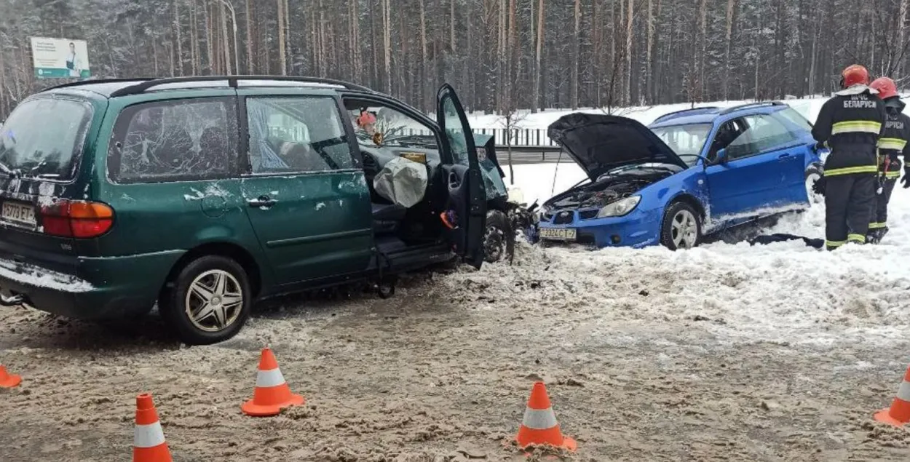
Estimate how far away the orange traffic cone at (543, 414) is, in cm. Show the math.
Endpoints: (536, 381), (574, 451)
True size ~ 35.3 cm
Size in the image = sqrt((574 - 536)**2 + (451 - 381)**2) = 80 px
Focal length ~ 680 px
Distance from the camera = focal length * true size / size in the image = 680 * 35.3 / 80 = 300.0 cm
